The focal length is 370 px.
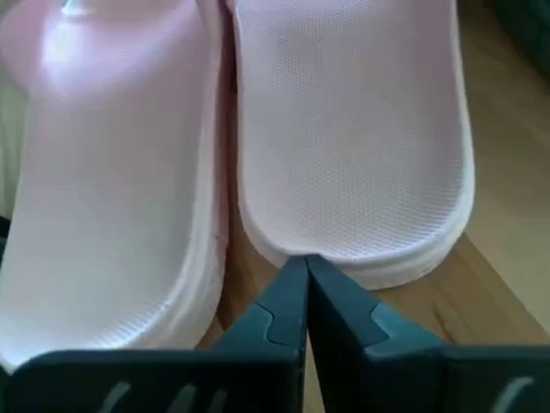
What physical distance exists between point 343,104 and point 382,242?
1.85 inches

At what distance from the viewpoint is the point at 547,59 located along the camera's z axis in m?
0.139

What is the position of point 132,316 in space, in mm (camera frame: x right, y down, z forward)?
(-43, 33, 113)

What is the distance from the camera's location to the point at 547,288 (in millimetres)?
110

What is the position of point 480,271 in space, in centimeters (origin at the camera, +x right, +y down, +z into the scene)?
(6.4, 2.0, 11.6)

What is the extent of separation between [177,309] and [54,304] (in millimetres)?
42

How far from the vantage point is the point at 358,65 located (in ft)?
0.408

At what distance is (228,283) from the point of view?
0.134 metres

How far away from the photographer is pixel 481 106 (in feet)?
0.471

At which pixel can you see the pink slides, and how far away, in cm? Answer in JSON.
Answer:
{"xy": [348, 138], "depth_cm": 11.6}

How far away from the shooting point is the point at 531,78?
14.4 centimetres

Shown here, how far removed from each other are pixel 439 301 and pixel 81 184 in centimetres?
13.0

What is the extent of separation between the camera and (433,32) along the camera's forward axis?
12.1 cm

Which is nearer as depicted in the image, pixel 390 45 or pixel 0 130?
pixel 390 45

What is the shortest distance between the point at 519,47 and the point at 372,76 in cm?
7.8

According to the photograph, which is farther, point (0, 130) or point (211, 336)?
point (0, 130)

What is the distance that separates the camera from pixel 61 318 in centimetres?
11.6

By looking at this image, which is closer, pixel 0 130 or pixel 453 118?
pixel 453 118
